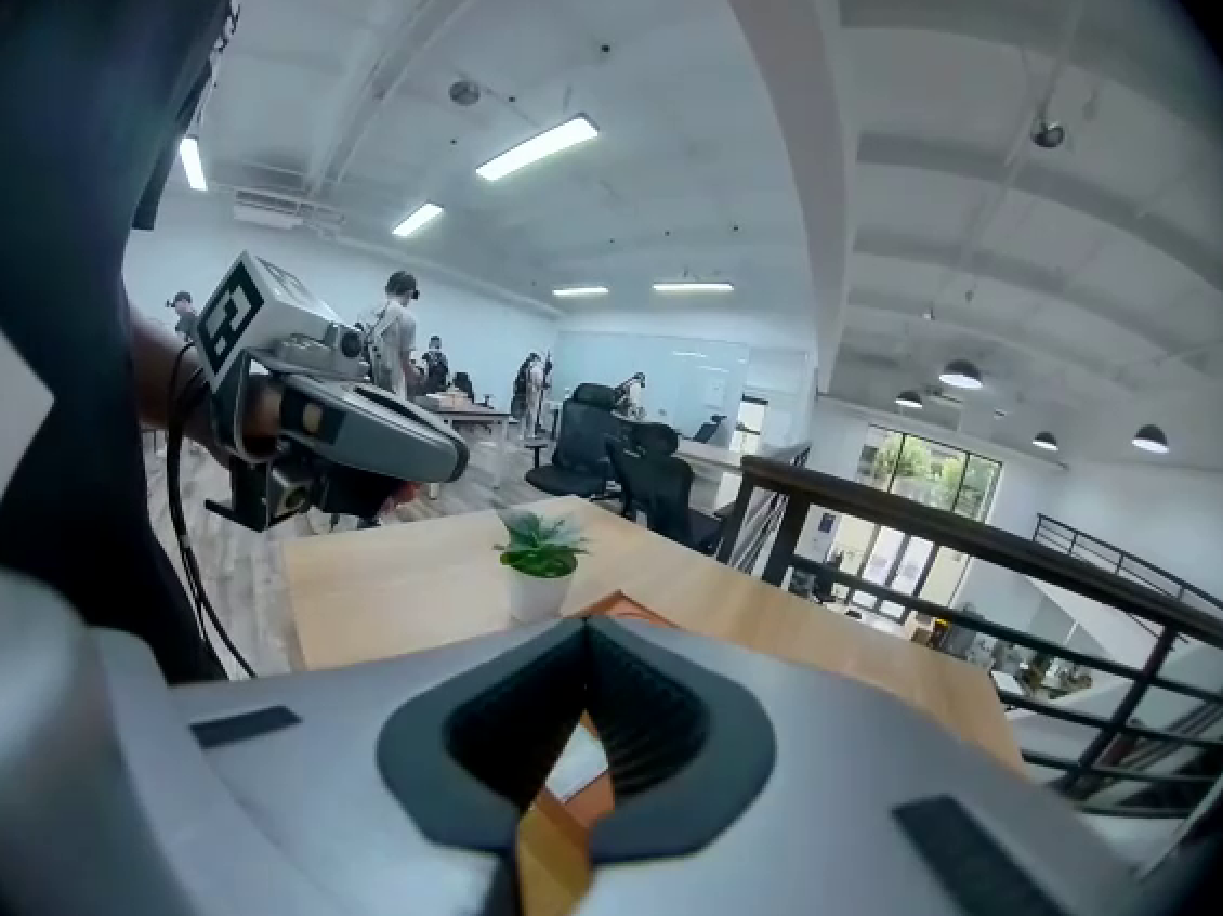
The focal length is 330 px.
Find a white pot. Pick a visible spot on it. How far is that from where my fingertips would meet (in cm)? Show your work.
Where the fingertips would meet: at (563, 604), depth ≈ 10.7 cm
White pot: at (533, 598), depth ≈ 43.9 cm
Forward = object depth - fingertip depth = 43.9 - 10.7 = 33.2 cm
Right of the fingertips ≈ -6.5 cm
Down from the fingertips ≈ 15.7 cm
Distance = √(forward² + right² + down²) = √(33.2² + (-6.5)² + 15.7²) = 37.3 cm
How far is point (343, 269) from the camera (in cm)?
379.4
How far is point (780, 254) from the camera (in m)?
3.968
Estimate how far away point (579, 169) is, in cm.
316.5
